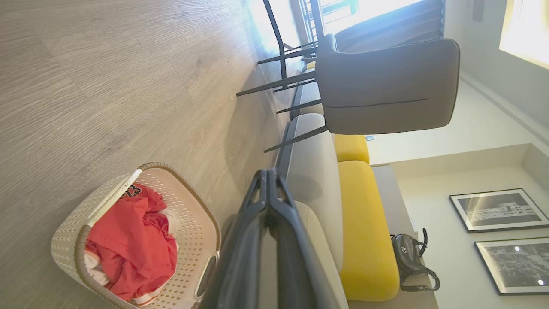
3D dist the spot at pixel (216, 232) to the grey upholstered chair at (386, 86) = 0.9 m
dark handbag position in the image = (412, 262)
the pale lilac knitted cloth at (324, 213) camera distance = Not in the image
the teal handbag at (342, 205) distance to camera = Not found
